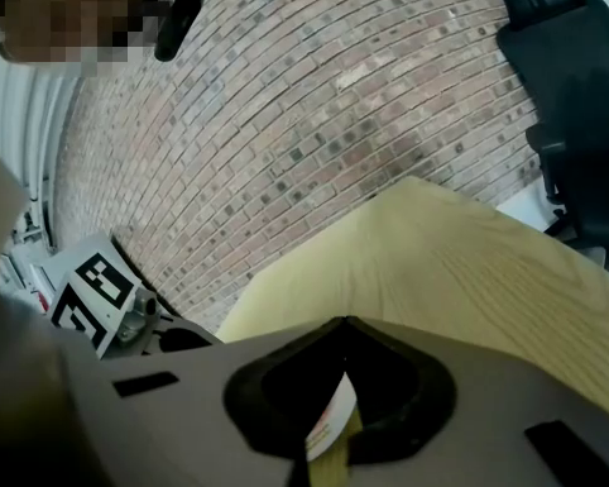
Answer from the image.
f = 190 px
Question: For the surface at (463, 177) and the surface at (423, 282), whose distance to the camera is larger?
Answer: The surface at (463, 177)

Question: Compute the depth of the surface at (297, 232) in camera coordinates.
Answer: About 80.5 centimeters

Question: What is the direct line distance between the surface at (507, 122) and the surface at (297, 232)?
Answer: About 99.1 centimeters

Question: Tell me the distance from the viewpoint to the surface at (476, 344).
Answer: About 8.8 centimeters

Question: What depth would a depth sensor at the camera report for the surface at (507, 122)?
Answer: About 38.4 centimeters

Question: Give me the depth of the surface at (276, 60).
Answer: About 50.6 centimeters

